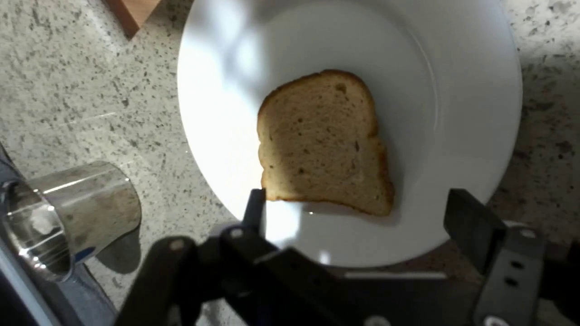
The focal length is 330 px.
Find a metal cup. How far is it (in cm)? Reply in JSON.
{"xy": [73, 207], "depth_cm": 28.3}
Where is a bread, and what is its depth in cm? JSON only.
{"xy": [321, 152], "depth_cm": 20.7}
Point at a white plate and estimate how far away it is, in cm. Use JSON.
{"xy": [427, 49], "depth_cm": 18.1}
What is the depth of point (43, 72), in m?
0.34
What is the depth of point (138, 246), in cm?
36.7
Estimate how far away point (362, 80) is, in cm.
19.4
